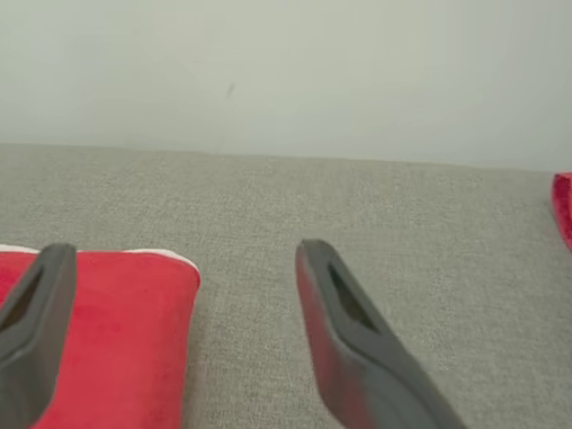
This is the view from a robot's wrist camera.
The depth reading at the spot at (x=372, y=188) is 38.7 centimeters.
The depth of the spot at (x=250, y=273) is 29.6 centimeters.
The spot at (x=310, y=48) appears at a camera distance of 53.5 centimeters.
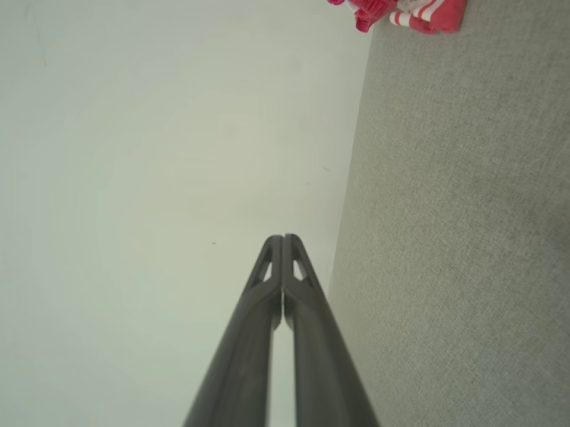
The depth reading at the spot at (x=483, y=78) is 17.6 centimeters.
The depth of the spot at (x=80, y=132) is 50.6 centimeters.
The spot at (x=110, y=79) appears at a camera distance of 48.7 centimeters.
